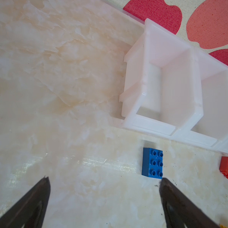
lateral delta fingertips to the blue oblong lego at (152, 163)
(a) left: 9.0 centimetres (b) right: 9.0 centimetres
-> (b) right: 9.0 centimetres
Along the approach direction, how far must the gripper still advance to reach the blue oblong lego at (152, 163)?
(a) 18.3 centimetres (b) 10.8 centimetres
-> (b) 10.8 centimetres
